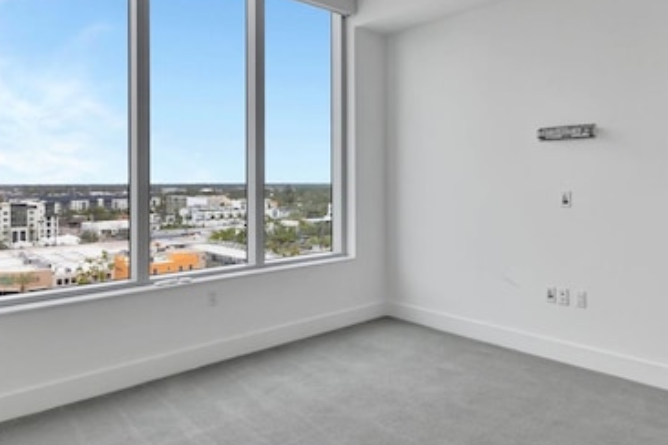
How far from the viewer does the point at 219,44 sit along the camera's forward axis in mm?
4023

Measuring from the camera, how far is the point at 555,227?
3.74 m

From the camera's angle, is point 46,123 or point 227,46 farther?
point 227,46

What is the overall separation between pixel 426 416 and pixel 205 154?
2.38 metres

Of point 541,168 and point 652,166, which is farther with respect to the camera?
point 541,168

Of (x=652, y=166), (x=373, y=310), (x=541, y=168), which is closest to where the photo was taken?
(x=652, y=166)

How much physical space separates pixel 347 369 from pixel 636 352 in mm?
1902

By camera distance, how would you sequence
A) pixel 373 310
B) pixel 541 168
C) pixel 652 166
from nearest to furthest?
pixel 652 166, pixel 541 168, pixel 373 310

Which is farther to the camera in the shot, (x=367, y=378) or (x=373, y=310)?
(x=373, y=310)

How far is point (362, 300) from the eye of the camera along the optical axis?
16.1ft

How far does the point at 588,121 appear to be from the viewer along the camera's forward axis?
350 centimetres

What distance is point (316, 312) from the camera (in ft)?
15.0

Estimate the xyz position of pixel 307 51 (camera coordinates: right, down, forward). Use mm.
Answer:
(-214, -1497, 4587)

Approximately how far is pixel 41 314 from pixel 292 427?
5.14 feet

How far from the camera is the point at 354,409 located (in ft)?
10.1

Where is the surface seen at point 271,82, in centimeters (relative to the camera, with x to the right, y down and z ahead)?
(-49, -114, 432)

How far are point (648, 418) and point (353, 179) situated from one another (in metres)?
2.92

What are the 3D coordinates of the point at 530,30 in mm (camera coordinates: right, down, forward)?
(1479, -1448, 3772)

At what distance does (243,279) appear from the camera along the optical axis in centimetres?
410

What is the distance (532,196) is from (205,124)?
2487mm

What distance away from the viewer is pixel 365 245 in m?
4.93

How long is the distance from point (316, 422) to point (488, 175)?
2316mm

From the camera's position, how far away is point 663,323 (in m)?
3.20
